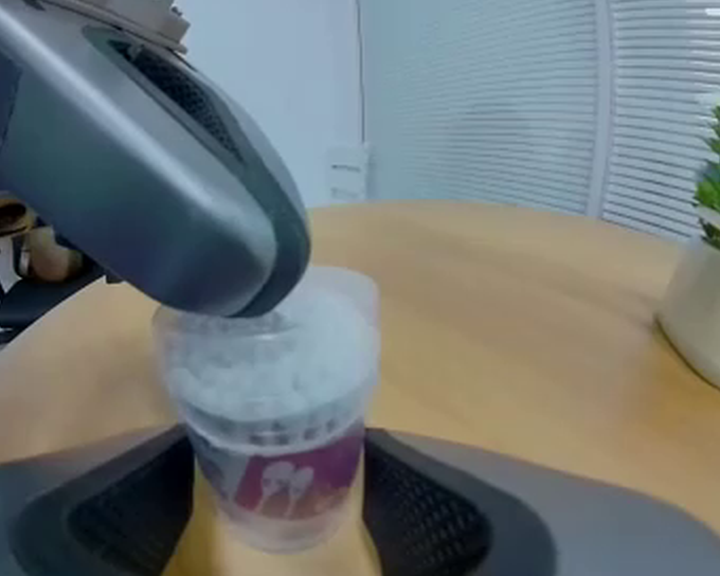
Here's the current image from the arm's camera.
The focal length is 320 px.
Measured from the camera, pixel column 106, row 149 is 1.4 inches away.
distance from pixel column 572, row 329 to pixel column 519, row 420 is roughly 4.7 inches
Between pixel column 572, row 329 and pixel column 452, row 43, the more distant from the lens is pixel column 452, row 43.
